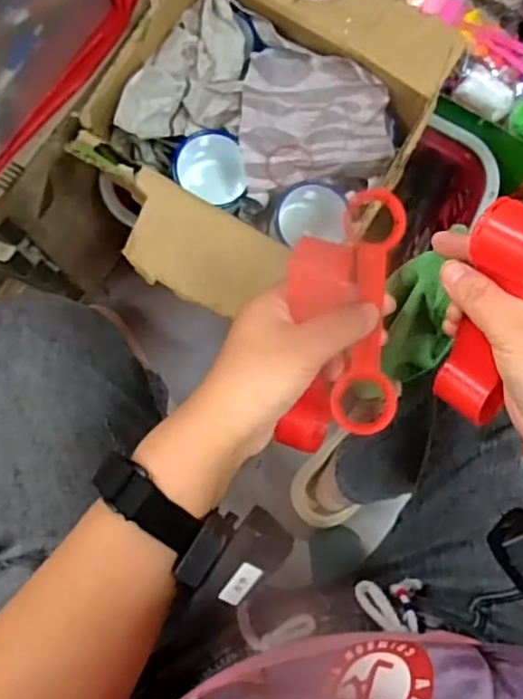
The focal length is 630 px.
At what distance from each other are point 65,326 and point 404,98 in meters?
0.37

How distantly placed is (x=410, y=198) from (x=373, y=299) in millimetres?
461

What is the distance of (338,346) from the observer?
1.163ft

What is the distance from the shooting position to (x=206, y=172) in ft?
2.21

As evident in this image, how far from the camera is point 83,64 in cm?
66.3

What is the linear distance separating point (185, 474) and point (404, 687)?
0.14 m

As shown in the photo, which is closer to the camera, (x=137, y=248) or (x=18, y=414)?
(x=18, y=414)

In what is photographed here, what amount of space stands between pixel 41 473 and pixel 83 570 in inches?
4.95

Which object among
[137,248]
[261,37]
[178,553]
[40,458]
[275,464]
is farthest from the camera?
[275,464]

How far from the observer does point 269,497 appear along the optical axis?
92.0 cm

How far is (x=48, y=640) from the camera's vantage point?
0.31 metres

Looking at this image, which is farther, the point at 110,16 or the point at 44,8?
the point at 110,16

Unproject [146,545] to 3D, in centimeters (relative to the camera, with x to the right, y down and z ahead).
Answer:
(-5.9, 10.1, 33.1)

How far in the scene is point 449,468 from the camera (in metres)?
0.51

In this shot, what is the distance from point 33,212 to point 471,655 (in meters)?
0.61

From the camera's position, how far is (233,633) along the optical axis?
1.321 ft

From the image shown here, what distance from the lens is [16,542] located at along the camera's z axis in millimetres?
433

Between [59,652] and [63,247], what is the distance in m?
0.58

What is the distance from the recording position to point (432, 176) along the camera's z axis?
2.516ft

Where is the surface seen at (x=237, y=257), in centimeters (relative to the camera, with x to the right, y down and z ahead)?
(-2.0, -8.0, 55.1)

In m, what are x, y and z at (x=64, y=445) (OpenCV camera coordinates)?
(-0.133, 0.066, 0.440)

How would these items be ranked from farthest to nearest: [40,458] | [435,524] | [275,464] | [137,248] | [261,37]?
[275,464], [261,37], [137,248], [435,524], [40,458]

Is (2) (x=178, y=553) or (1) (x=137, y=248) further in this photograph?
(1) (x=137, y=248)
